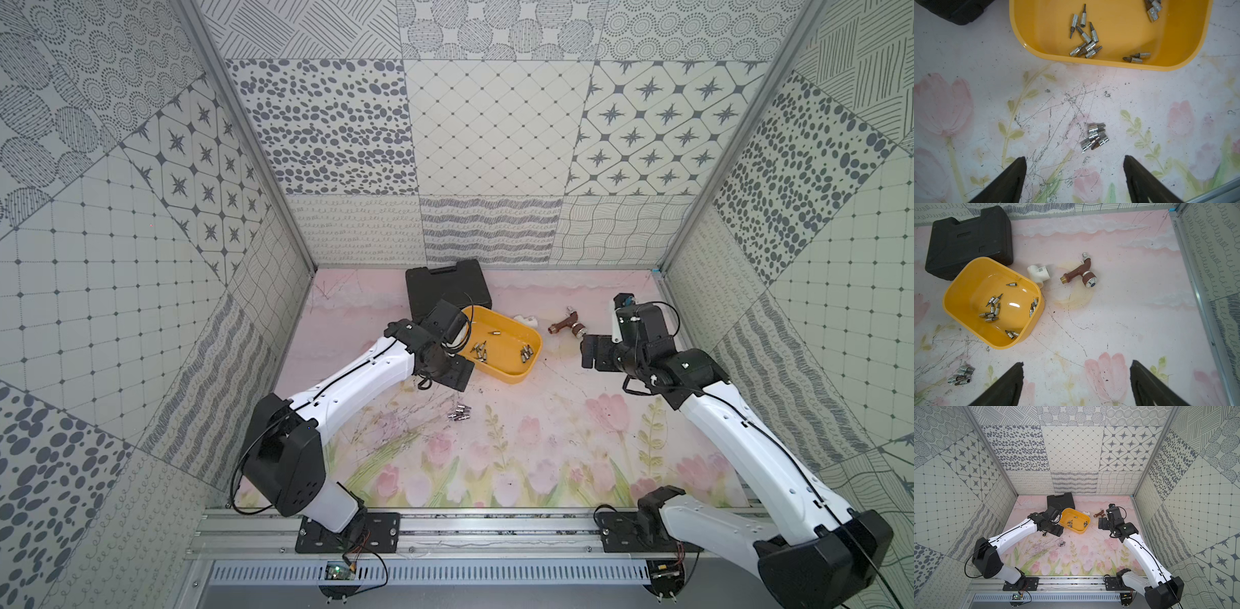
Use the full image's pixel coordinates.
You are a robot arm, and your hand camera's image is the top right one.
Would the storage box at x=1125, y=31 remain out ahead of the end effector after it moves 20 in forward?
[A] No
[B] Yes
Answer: A
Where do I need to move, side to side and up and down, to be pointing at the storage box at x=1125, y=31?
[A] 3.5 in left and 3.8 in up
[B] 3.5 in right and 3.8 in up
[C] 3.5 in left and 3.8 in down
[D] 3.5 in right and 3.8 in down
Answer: B
